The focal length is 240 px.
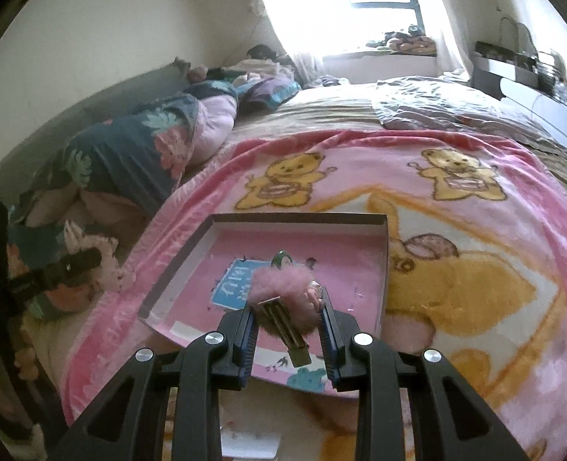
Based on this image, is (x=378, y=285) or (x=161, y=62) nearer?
(x=378, y=285)

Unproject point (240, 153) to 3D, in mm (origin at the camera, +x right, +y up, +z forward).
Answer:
(-127, 224, 655)

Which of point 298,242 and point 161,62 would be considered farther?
point 161,62

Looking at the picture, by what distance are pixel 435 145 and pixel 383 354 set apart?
565 millimetres

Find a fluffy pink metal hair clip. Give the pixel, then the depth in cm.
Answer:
(286, 295), 10.1 cm

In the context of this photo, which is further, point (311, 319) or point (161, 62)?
point (161, 62)

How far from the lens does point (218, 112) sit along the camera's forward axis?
0.844m

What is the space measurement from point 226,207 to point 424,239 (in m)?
0.376

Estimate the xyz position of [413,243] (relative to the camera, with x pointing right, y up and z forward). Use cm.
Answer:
(17.7, -1.7, 28.5)

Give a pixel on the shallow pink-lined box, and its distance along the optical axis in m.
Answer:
(328,268), 0.294 m

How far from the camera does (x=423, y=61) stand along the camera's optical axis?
66.80 inches

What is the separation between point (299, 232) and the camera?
356 mm

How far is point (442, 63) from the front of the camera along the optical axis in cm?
158.0

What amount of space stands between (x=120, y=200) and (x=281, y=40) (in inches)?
98.40

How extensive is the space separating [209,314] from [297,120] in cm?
83.1

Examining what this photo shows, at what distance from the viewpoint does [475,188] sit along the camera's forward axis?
319mm

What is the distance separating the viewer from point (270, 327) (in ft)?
0.334

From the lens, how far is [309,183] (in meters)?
0.462

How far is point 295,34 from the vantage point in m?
1.873
